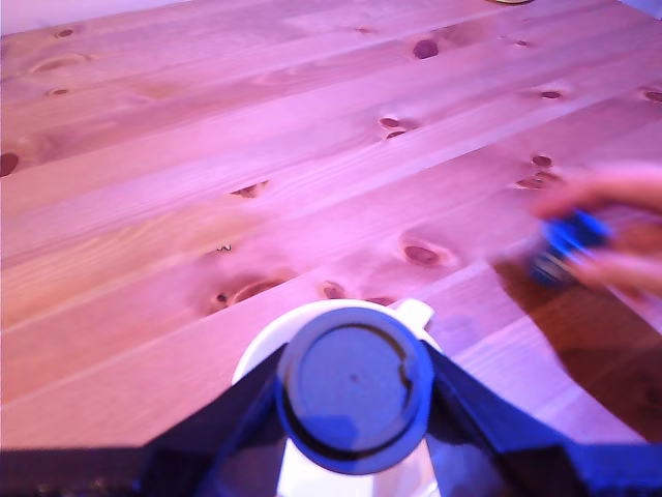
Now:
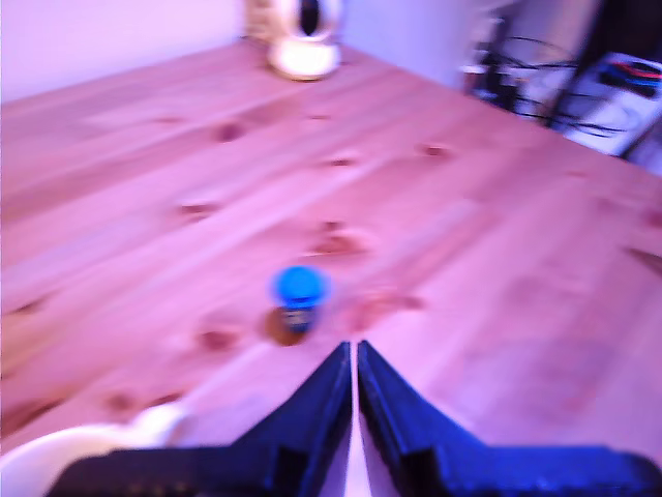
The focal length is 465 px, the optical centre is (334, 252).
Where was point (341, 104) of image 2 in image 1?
[549, 31]
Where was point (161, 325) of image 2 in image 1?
[368, 230]
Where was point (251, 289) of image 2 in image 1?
[456, 212]
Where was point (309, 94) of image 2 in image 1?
[512, 18]
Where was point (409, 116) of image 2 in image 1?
[628, 54]
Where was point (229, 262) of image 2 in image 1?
[431, 181]
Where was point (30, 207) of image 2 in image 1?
[240, 99]
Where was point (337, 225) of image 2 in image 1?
[549, 161]
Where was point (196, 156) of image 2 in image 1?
[393, 70]
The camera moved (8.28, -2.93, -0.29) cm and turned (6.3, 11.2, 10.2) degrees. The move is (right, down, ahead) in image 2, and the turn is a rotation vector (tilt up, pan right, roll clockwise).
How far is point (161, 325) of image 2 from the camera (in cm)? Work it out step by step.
Same point in image 1: (368, 230)
Lens distortion: small
With the camera's turn undone = (368, 230) rotated by (-6.3, -11.2, -10.2) degrees = (277, 284)
Disparity in x = 277 - 161 = 116 px
Pixels from centre = 277 - 334 = -57 px
Depth = (focal length * move right - pixels from centre * move ahead) / disparity = (465 * 8.28 - (-57) * (-0.29)) / 116 = (3850.2 - 16.53) / 116 = 3833.67 / 116 = 33.0 cm
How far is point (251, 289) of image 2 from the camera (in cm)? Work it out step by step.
Same point in image 1: (456, 212)
Lens distortion: small
With the camera's turn undone = (456, 212) rotated by (-6.3, -11.2, -10.2) degrees = (358, 251)
Disparity in x = 358 - 251 = 107 px
Pixels from centre = 358 - 334 = 24 px
Depth = (focal length * move right - pixels from centre * move ahead) / disparity = (465 * 8.28 - 24 * (-0.29)) / 107 = (3850.2 - (-6.96)) / 107 = 3857.16 / 107 = 36.0 cm
